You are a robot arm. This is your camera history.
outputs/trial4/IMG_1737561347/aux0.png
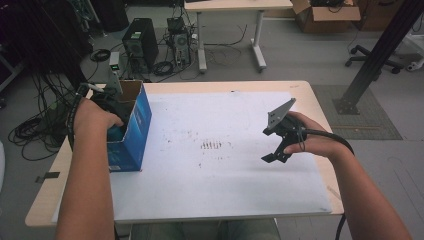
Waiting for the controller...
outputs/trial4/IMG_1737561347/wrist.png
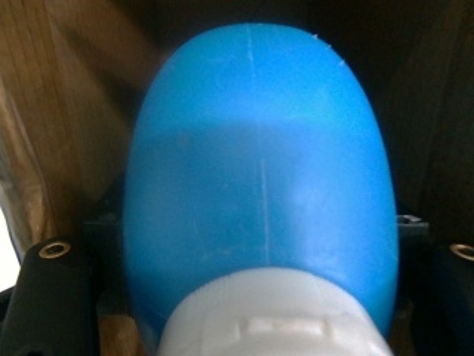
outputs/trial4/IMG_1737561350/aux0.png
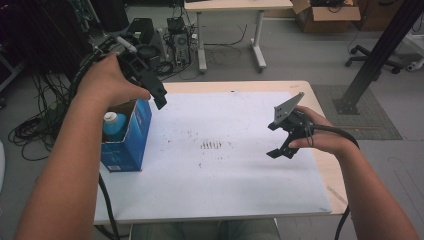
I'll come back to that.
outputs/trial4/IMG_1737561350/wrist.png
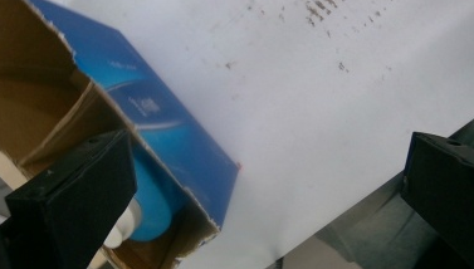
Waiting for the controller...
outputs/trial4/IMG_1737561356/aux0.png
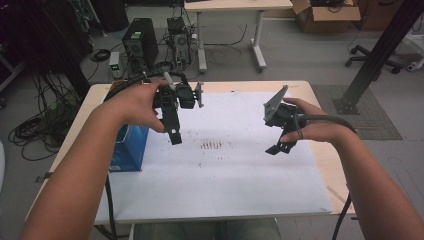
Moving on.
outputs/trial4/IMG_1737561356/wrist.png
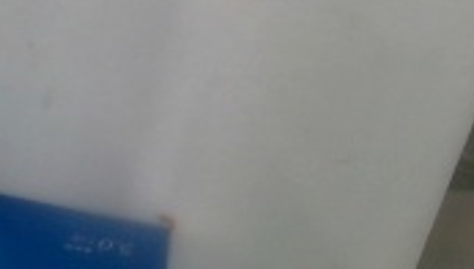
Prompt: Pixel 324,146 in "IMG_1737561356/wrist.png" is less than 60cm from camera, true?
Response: yes

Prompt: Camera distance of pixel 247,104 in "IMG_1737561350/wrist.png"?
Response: around 36.2cm

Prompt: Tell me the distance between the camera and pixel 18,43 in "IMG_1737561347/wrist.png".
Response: around 5.7cm

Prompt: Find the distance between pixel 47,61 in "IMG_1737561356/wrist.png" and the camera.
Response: around 29.5cm

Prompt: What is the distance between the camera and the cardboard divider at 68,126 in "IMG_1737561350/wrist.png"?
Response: around 22.3cm

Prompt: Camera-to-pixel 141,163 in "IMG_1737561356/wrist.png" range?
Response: around 32.0cm

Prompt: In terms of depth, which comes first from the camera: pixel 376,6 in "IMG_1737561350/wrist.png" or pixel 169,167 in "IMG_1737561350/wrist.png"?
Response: pixel 169,167 in "IMG_1737561350/wrist.png"

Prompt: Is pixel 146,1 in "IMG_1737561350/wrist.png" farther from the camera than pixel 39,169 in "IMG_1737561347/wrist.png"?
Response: yes

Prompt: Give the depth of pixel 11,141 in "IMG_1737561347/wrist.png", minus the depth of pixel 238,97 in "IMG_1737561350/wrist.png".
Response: -30.7cm

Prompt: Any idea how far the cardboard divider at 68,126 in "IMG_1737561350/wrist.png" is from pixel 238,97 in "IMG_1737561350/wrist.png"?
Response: around 20.0cm

